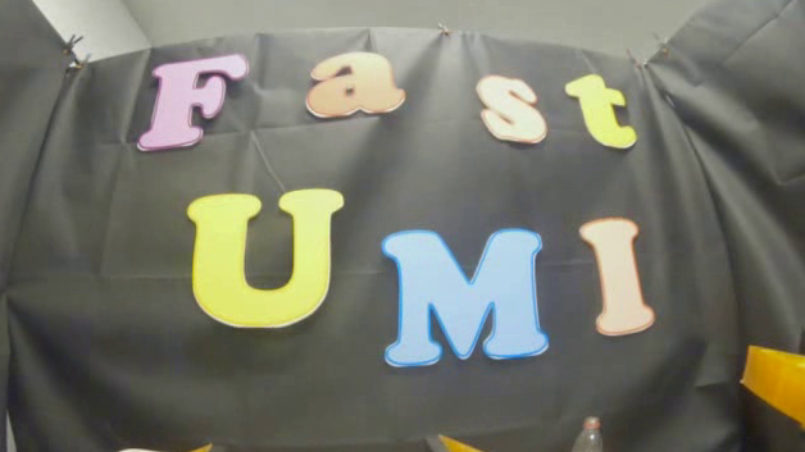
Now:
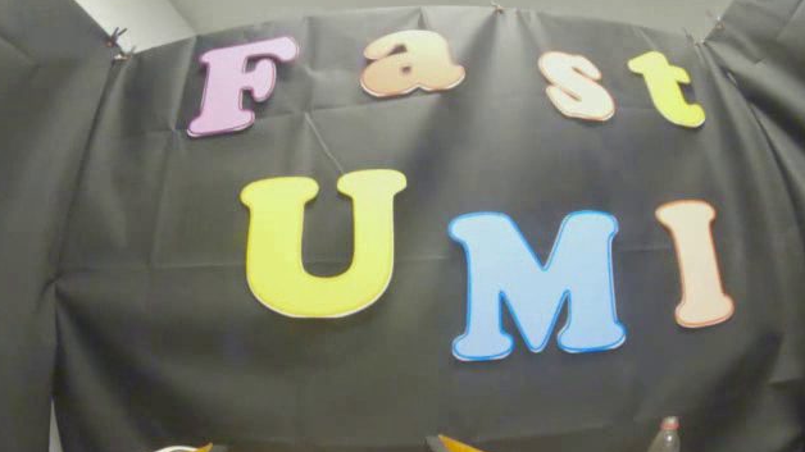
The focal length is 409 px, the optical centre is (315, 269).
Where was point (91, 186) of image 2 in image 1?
[43, 196]
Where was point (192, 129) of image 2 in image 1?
[142, 144]
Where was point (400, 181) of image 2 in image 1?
[338, 200]
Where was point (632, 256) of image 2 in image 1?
[555, 271]
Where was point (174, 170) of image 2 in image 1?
[124, 183]
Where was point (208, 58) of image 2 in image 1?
[161, 72]
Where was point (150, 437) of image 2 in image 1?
[104, 441]
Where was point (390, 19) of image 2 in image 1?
[338, 40]
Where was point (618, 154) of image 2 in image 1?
[547, 175]
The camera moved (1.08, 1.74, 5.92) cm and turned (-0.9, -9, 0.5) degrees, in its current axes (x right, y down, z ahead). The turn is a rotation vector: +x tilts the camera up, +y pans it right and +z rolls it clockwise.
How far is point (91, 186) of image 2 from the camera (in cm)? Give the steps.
Same point in image 1: (43, 196)
Lens distortion: too large to triangulate
Depth ≈ 96.0 cm
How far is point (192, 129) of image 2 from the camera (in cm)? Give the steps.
Same point in image 1: (142, 144)
Lens distortion: too large to triangulate
Depth ≈ 98.6 cm
